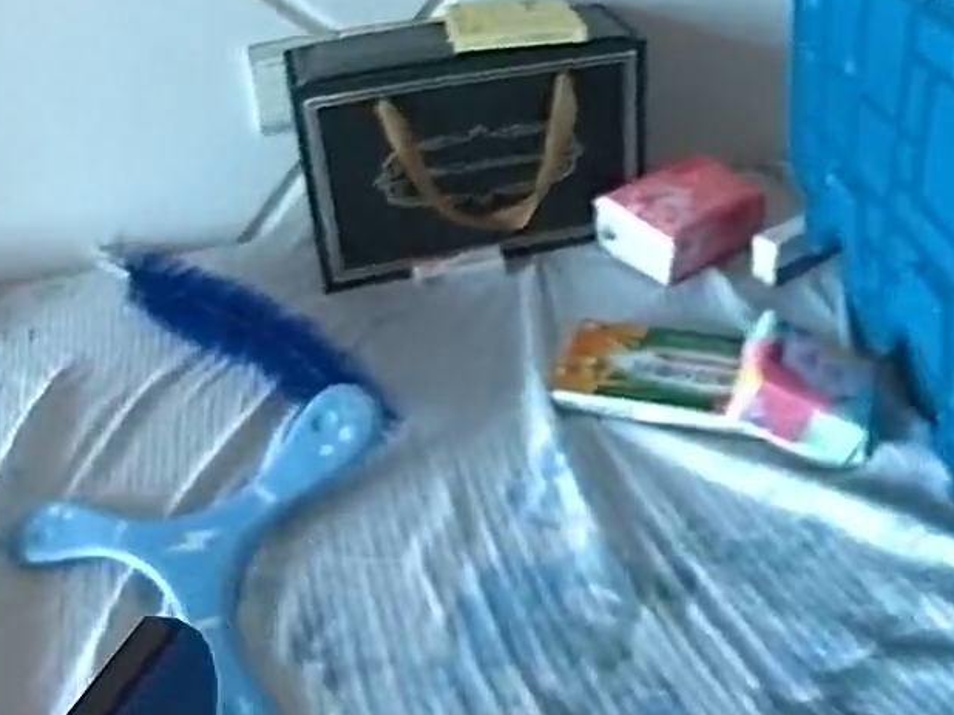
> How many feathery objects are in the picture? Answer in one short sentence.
There is one feathery object.
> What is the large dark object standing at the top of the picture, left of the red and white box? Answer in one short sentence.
It is a black gift box or bag with a tan ribbon handle.
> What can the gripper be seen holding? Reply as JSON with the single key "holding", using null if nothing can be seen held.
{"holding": null}
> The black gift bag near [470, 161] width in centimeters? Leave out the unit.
27.1
